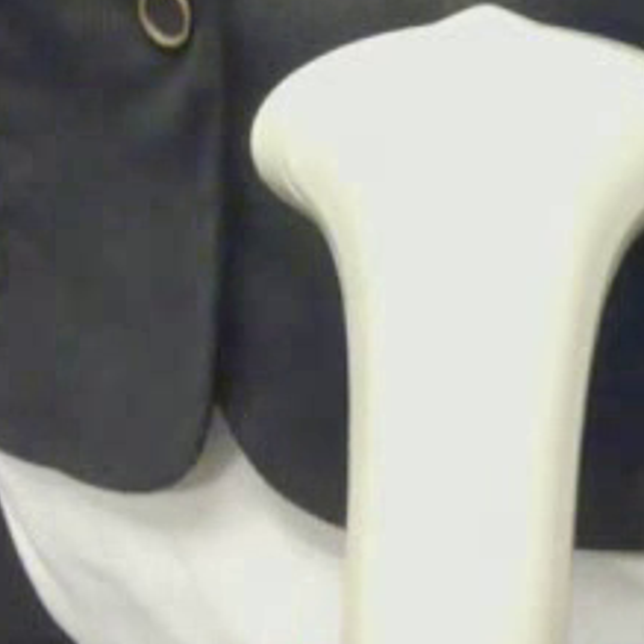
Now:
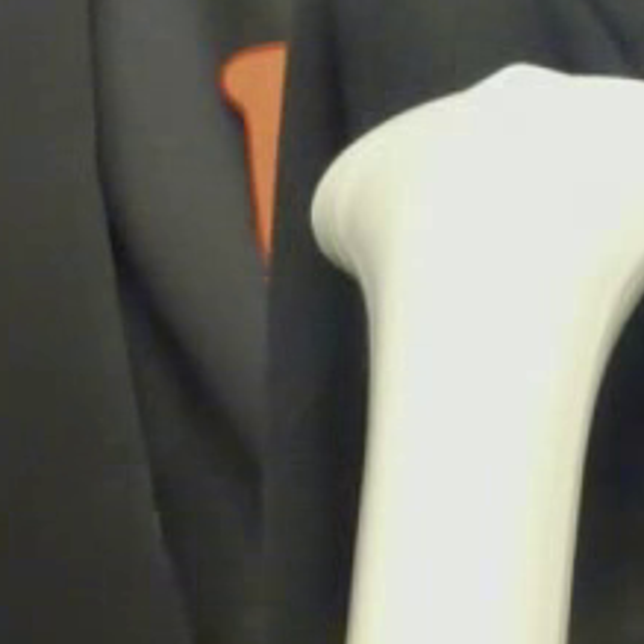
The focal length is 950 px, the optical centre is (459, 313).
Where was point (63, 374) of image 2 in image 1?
out of view
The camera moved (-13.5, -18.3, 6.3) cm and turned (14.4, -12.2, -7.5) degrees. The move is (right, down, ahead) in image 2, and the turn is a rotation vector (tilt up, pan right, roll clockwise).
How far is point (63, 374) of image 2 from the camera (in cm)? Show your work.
In image 1: out of view, so can't triangulate
Depth by eye ≈ 86.8 cm
